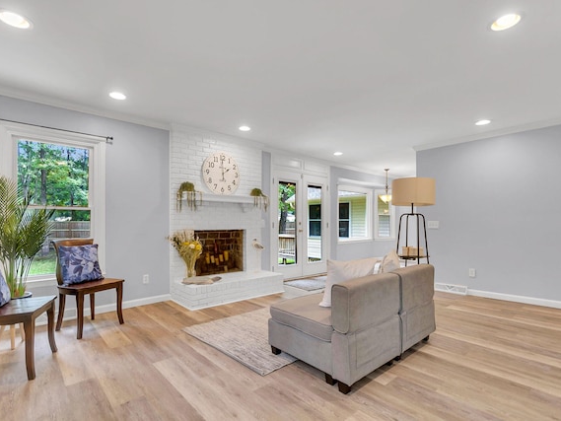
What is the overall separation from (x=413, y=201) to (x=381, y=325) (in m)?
1.64

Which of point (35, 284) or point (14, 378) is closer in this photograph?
point (14, 378)

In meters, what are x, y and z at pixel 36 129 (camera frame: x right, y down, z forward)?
(-2.72, -0.90, 3.28)

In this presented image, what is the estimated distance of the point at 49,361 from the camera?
95.8 inches

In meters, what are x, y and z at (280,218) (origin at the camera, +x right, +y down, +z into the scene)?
(-0.01, 0.16, 5.90)

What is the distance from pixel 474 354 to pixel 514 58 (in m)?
2.55

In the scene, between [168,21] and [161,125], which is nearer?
[168,21]

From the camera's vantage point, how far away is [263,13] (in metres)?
2.01

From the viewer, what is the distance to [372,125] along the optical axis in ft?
14.4

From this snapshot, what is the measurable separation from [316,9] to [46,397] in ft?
10.2

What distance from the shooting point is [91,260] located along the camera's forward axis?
326 centimetres

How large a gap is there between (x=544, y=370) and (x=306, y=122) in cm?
353

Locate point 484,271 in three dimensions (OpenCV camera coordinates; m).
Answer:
(3.14, 0.94, 4.72)

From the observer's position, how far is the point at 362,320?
6.94 feet

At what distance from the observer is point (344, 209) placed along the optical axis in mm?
7707

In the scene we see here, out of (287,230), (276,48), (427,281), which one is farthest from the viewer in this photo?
(287,230)

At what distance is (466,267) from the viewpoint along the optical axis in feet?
16.1

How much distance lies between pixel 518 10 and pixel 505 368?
2.59 meters

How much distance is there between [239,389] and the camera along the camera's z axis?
207cm

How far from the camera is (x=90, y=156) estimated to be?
12.1 feet

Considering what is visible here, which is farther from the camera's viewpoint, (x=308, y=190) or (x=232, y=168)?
(x=308, y=190)

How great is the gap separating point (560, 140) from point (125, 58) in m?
5.36

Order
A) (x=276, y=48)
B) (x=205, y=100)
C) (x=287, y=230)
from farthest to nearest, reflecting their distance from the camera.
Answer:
(x=287, y=230) > (x=205, y=100) > (x=276, y=48)
